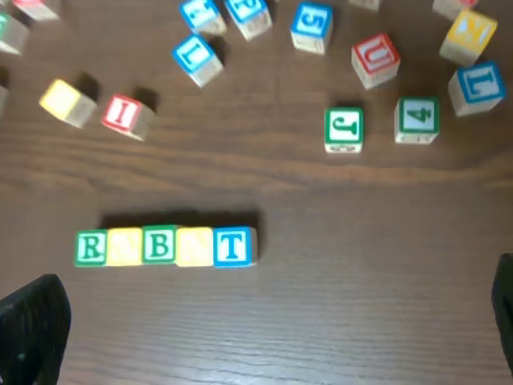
Prompt: Give your best guess for how wide the wooden cube at pixel (472, 30) is. In centimeters, please. Tell me briefly.
Response: Roughly 2.9 cm.

